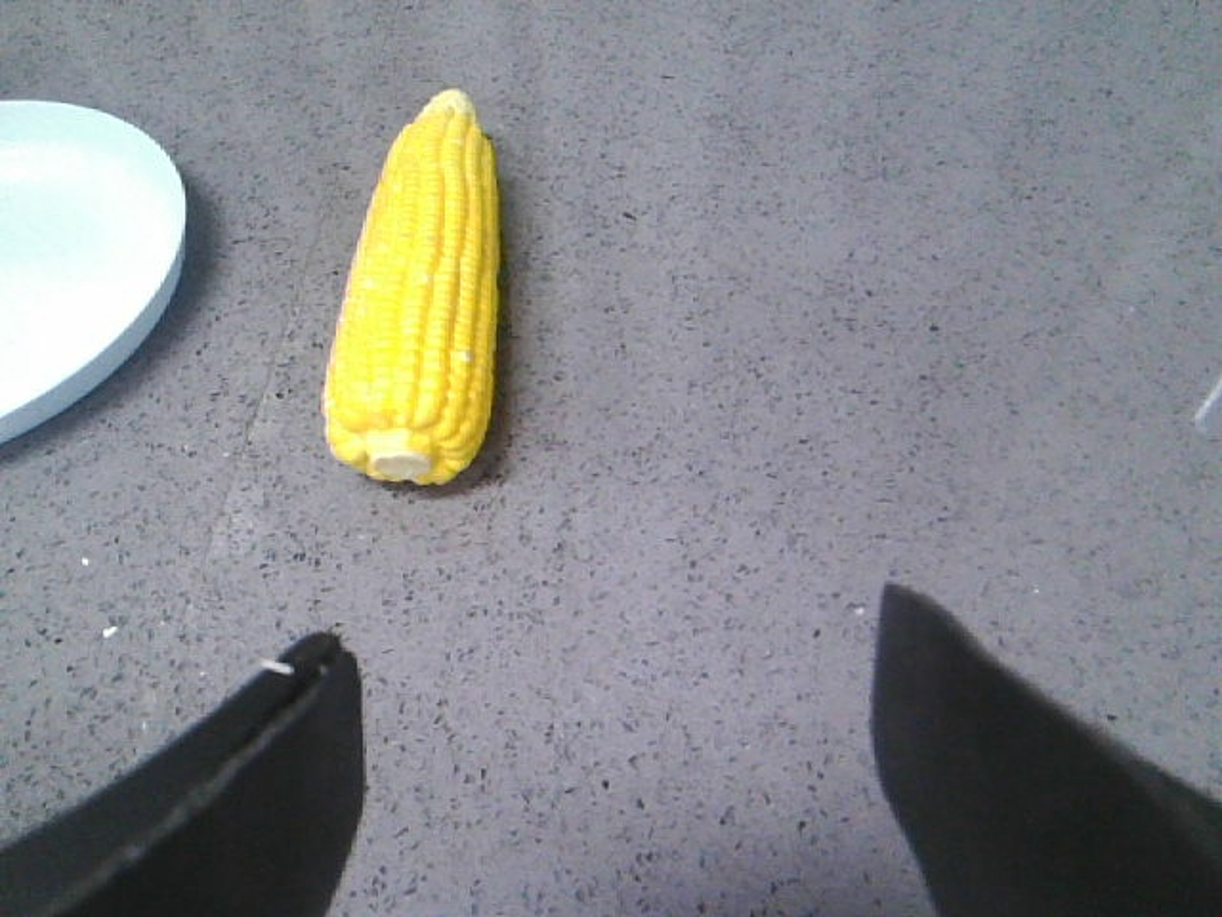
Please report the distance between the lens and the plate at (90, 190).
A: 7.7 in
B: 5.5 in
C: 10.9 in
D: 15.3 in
D
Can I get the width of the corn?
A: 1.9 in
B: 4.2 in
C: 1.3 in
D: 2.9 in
A
